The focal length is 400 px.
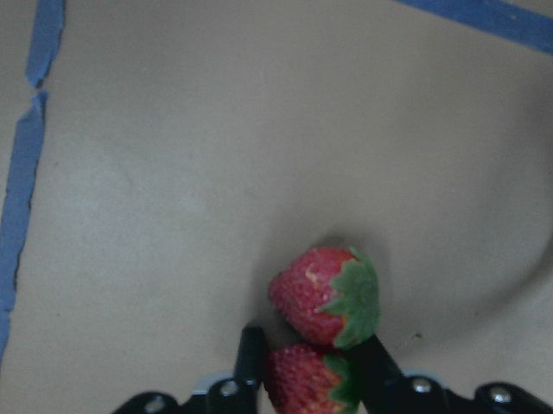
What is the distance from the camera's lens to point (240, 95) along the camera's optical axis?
5.12 inches

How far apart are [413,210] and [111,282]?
4.38 inches

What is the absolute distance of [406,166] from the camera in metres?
0.134

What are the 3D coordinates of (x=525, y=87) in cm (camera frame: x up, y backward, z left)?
(3.9, -12.8, -7.9)

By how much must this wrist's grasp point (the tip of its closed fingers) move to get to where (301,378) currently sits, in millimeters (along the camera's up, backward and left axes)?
(4, 34, 5)

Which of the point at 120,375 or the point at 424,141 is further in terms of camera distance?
the point at 120,375

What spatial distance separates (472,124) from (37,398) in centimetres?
19.3

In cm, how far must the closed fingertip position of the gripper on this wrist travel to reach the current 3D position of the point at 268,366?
2.9

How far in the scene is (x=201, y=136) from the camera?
0.437 feet

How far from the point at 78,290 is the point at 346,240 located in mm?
100

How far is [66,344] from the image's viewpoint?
0.503 feet

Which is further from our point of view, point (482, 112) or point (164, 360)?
point (164, 360)

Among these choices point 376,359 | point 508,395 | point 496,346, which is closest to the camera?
point 508,395

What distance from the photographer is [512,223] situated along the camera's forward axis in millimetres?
138

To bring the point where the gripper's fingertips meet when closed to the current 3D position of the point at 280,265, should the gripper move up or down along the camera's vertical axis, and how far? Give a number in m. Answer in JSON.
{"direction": "up", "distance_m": 0.037}

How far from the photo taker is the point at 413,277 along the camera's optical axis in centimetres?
14.4

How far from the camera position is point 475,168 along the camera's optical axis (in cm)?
13.4

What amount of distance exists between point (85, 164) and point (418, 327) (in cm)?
13.3

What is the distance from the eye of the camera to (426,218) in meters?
0.139

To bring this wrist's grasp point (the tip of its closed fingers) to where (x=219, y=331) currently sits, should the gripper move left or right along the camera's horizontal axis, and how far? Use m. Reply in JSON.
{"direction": "left", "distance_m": 0.034}

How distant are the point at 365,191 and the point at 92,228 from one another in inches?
3.81

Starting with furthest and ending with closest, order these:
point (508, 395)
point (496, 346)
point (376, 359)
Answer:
point (496, 346)
point (376, 359)
point (508, 395)

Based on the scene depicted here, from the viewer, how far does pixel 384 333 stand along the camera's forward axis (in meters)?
0.150

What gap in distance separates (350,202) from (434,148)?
0.107 feet

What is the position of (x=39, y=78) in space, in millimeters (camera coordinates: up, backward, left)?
(42, -130, 78)

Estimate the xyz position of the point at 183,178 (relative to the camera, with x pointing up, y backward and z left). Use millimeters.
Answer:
(10, -137, 32)

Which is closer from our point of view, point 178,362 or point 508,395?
point 508,395
